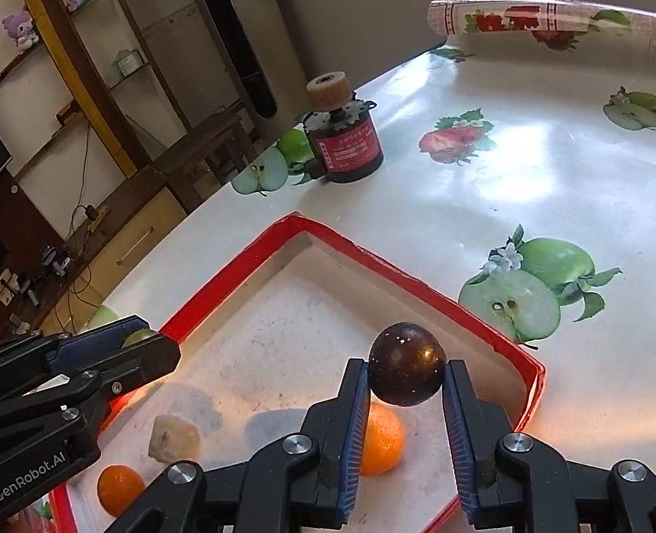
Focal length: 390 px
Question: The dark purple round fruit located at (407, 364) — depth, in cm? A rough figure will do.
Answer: 12

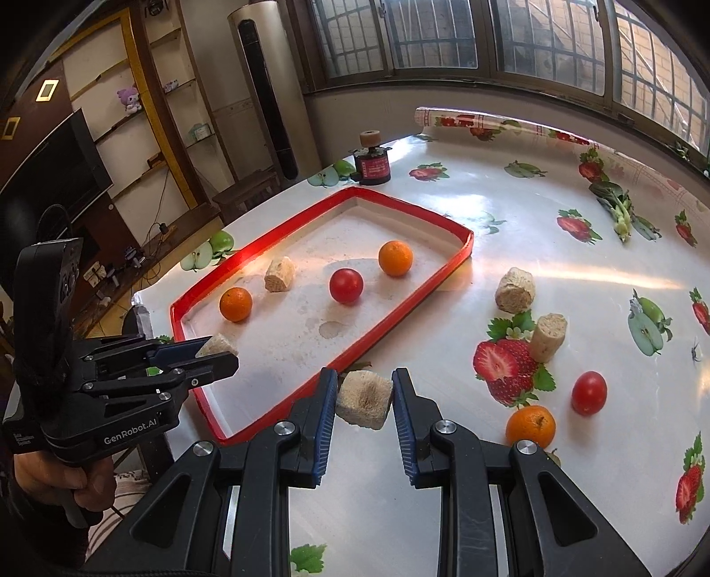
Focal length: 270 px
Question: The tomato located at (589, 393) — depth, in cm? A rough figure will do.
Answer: 14

